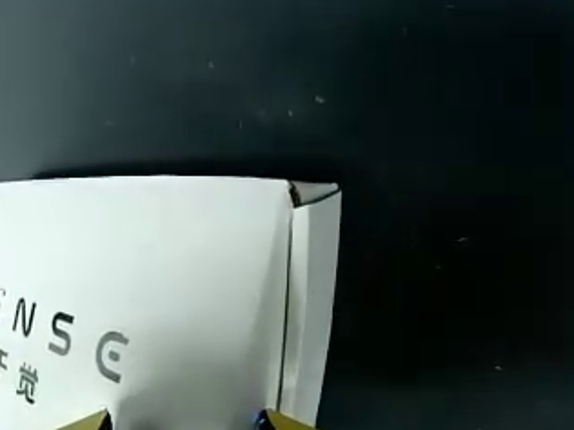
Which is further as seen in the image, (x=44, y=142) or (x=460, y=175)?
(x=44, y=142)

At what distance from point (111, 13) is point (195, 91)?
68 mm

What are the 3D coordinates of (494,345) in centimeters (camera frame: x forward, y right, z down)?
(11.7, 7.7, 4.1)

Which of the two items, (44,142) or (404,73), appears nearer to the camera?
(404,73)

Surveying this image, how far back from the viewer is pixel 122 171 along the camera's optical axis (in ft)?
0.57

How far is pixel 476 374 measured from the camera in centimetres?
12.1

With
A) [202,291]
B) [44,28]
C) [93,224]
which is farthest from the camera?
[44,28]

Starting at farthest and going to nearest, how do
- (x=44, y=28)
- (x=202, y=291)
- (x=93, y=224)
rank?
(x=44, y=28) > (x=93, y=224) > (x=202, y=291)

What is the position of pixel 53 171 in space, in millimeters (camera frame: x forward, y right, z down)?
(195, -134, -31)

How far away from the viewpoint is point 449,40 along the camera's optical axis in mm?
109

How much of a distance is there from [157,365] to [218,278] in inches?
1.32

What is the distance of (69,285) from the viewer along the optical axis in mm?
123

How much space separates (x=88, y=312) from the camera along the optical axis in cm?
11.7

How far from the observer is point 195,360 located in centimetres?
10.1

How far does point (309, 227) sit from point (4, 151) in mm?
235

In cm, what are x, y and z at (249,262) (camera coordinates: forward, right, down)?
(10.2, -1.0, 1.3)

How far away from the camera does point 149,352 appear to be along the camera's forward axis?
0.10 metres

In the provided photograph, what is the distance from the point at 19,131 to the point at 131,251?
0.544ft

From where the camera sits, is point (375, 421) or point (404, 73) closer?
point (404, 73)

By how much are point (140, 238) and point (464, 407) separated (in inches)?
5.31

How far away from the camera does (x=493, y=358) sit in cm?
11.8

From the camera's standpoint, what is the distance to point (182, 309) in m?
0.11

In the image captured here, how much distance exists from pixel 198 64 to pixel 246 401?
0.13m
